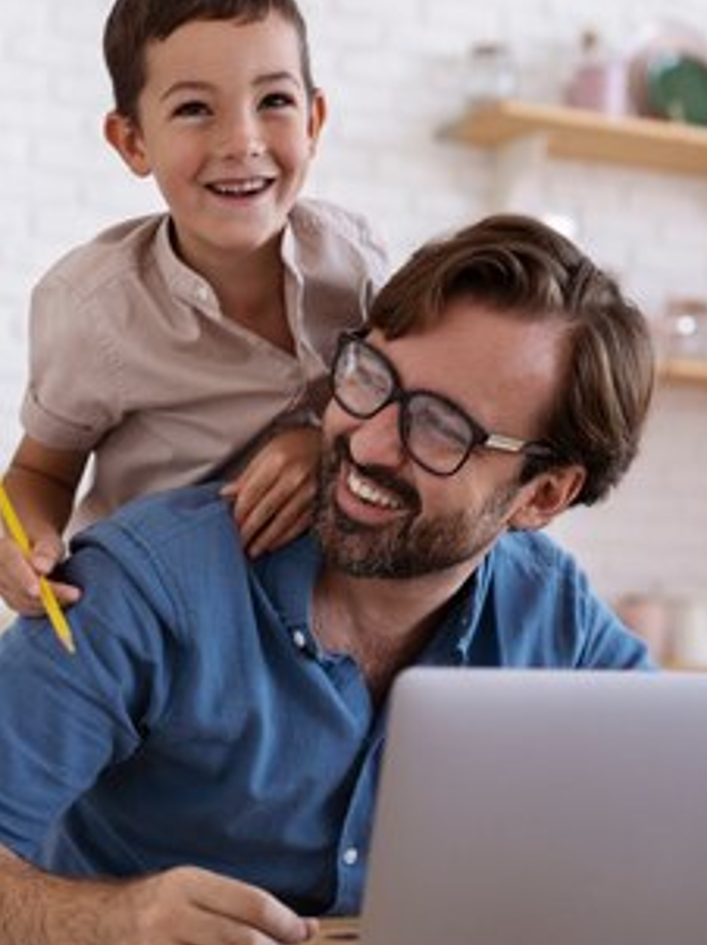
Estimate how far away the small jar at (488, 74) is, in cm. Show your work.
Endpoints: (490, 40), (490, 100)
Real span ~ 13.6 cm
Apparent span = 100 - 40 = 60 px
Focal length ~ 1860 px
Depth = focal length * real span / apparent span = 1860 * 13.6 / 60 = 421.6 cm
